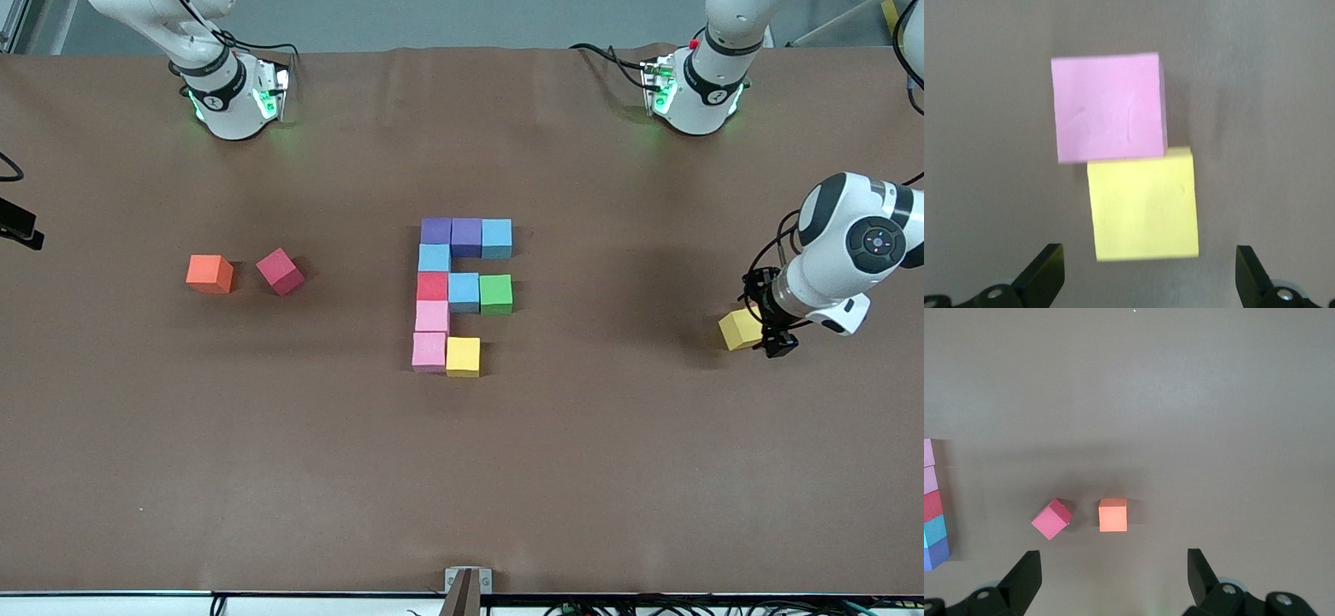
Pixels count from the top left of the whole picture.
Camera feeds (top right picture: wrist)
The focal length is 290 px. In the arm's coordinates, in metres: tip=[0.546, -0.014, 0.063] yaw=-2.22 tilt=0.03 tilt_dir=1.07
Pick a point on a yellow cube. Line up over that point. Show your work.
Yellow cube: at (1144, 205)
Where the gripper would land: (1151, 251)
Gap right in the picture ≈ -0.003 m
Gap up in the picture ≈ 0.029 m
Picture right, in the arm's axes = (cos(yaw), sin(yaw)) = (cos(-2.22), sin(-2.22)) = (-0.605, -0.797)
Picture up, in the arm's axes = (-sin(yaw), cos(yaw)) = (0.797, -0.605)
Move = gap right × picture right + gap up × picture up = -0.003 × (-0.605, -0.797) + 0.029 × (0.797, -0.605) = (0.025, -0.015) m
Goal = tip + move = (0.546, -0.014) + (0.025, -0.015) = (0.571, -0.029) m
Distance to move = √(0.025² + (-0.015)²) = 0.029 m
Lined up to begin with (within 0.02 m)? 0.029 ≥ 0.02, so no
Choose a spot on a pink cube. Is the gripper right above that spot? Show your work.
Pink cube: at (1111, 107)
Where the gripper would land: (1151, 251)
Gap right in the picture ≈ -0.021 m
Gap up in the picture ≈ 0.087 m
Picture right, in the arm's axes = (cos(yaw), sin(yaw)) = (cos(-2.22), sin(-2.22)) = (-0.605, -0.797)
Picture up, in the arm's axes = (-sin(yaw), cos(yaw)) = (0.797, -0.605)
Move = gap right × picture right + gap up × picture up = -0.021 × (-0.605, -0.797) + 0.087 × (0.797, -0.605) = (0.082, -0.036) m
Goal = tip + move = (0.546, -0.014) + (0.082, -0.036) = (0.628, -0.050) m
Distance to move = √(0.082² + (-0.036)²) = 0.090 m
Lined up (within 0.02 m)? 0.090 ≥ 0.02, so no
